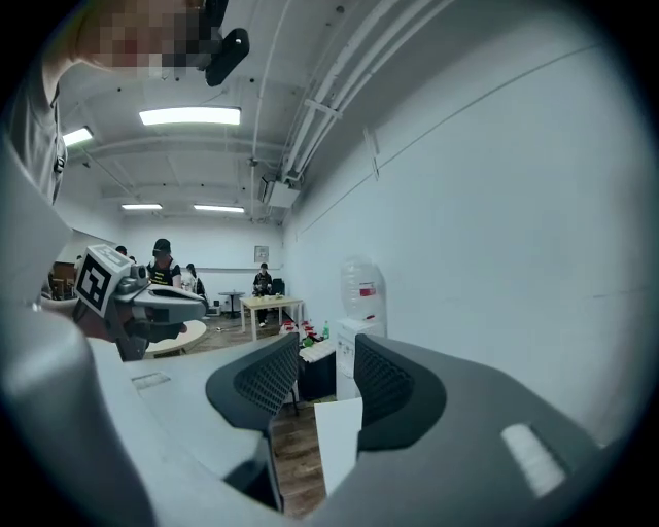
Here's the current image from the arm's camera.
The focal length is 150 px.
Query: distance camera the spot at [293, 235]
Give it in feet.
Result: approximately 12.2 ft
Query: What distance is the spot at [210, 233] from the camera at (feet)?
Result: approximately 13.1 ft
Query: Relative to the spot at [324, 303], how far back does the spot at [204, 211] sit (feet)?
Result: approximately 5.2 ft
Query: Report the depth value at the spot at [204, 155]. Give it in feet.
Result: approximately 6.8 ft
